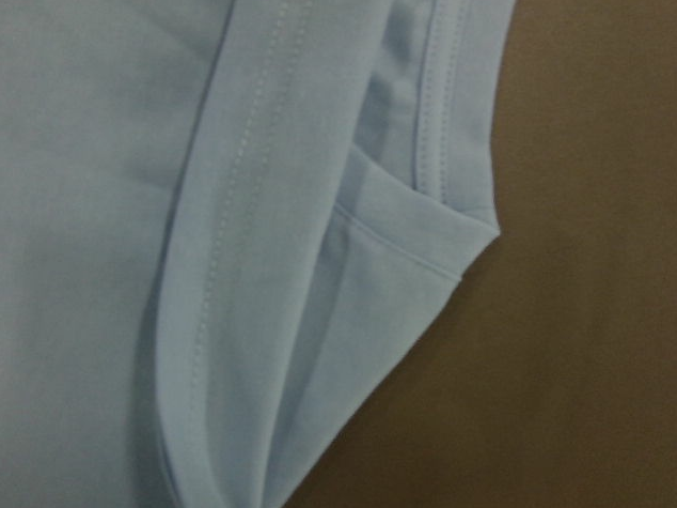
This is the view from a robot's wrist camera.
* **measured depth of the sleeve at (411, 263):** 147 millimetres
* **line length the spot at pixel (425, 489) to the sleeve at (411, 263):** 68 millimetres
* **estimated depth of the spot at pixel (15, 404):** 130 millimetres
